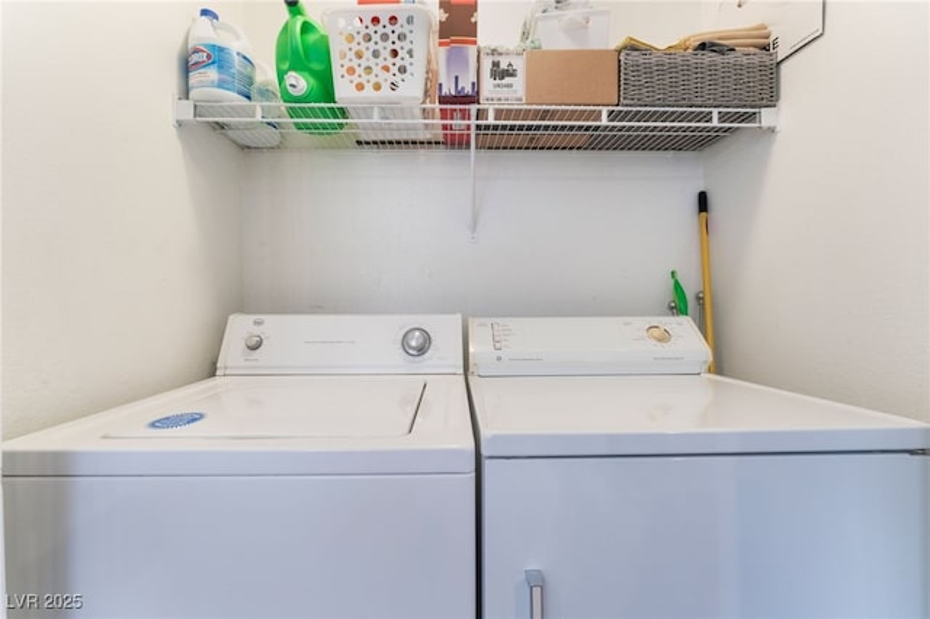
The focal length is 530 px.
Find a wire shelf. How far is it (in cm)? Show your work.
Position in the image: (468, 127)
Edge pixels: (176, 122), (773, 127)
Size in pixels = √((773 − 176)² + (127 − 122)²) = 597 px
Actual size ≈ 157.6 cm
Distance = focal length × actual size ÷ size in pixels = 530 × 157.6 ÷ 597 = 139.9 cm
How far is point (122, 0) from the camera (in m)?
1.057
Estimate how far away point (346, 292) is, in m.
1.592
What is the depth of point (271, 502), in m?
0.775
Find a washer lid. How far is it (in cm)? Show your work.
Position in the image: (279, 411)
Edge pixels: (105, 429), (419, 400)
Size in pixels = √((419 − 105)² + (429 − 400)²) = 315 px
Actual size ≈ 58.5 cm
Distance = focal length × actual size ÷ size in pixels = 530 × 58.5 ÷ 315 = 98.4 cm
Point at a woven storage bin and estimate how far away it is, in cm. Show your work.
Position in the image: (698, 79)
Edge pixels: (621, 77), (773, 80)
Size in pixels = √((773 − 621)² + (80 − 77)²) = 152 px
Actual size ≈ 36.7 cm
Distance = focal length × actual size ÷ size in pixels = 530 × 36.7 ÷ 152 = 128.0 cm
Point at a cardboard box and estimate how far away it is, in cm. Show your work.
Position in the image: (571, 77)
Edge pixels: (483, 71), (618, 77)
Size in pixels = √((618 − 483)² + (77 − 71)²) = 135 px
Actual size ≈ 32.6 cm
Distance = focal length × actual size ÷ size in pixels = 530 × 32.6 ÷ 135 = 128.0 cm
